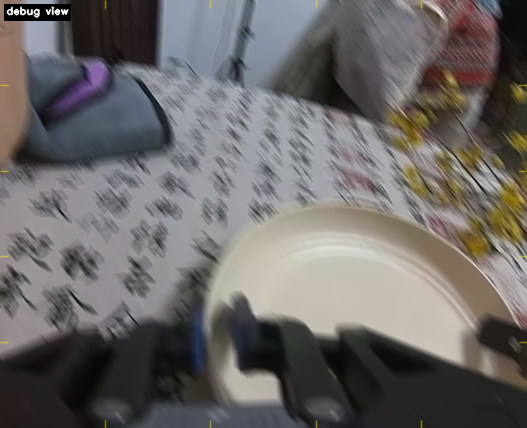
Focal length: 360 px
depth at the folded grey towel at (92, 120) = 25.8 centimeters
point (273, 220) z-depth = 20.6 centimeters
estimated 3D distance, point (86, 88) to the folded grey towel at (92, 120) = 5.3 centimeters
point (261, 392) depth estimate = 14.2 centimeters
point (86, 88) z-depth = 28.5 centimeters
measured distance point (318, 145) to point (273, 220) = 17.8 centimeters
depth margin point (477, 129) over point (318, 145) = 281.4 centimeters
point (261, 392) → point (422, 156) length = 37.1 centimeters
